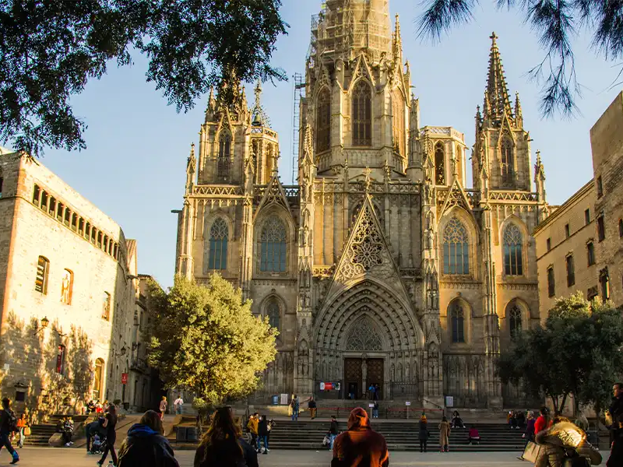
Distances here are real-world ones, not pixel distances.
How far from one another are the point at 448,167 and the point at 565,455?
58.3 metres

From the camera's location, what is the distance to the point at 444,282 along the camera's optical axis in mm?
47612

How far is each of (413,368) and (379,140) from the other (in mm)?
16769

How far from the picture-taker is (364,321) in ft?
154

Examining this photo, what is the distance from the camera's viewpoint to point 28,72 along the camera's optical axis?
39.3 ft

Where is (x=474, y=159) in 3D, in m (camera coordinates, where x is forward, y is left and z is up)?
(53.27, -11.77, 5.37)

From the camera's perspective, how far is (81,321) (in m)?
35.2

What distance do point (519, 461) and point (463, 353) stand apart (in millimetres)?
24617

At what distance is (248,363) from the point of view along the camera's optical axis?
34.6 meters

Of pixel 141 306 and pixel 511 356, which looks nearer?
pixel 511 356

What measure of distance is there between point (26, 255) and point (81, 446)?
7.95 meters

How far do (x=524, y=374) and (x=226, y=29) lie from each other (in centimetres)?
2692

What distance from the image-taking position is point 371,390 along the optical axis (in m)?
44.2

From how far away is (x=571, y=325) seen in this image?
98.1 feet

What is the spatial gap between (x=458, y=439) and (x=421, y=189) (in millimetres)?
19691

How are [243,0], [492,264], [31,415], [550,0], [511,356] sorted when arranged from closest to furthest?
[550,0] < [243,0] < [31,415] < [511,356] < [492,264]

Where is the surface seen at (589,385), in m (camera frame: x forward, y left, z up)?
(28.51, -10.71, -5.87)

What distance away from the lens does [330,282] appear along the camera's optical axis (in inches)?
1788

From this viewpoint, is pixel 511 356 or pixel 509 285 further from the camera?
pixel 509 285

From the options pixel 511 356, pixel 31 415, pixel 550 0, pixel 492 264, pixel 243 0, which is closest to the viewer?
pixel 550 0

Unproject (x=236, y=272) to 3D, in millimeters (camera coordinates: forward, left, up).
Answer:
(47209, 4806, -2515)

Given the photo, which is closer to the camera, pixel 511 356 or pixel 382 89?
pixel 511 356

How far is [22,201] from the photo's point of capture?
2924 centimetres
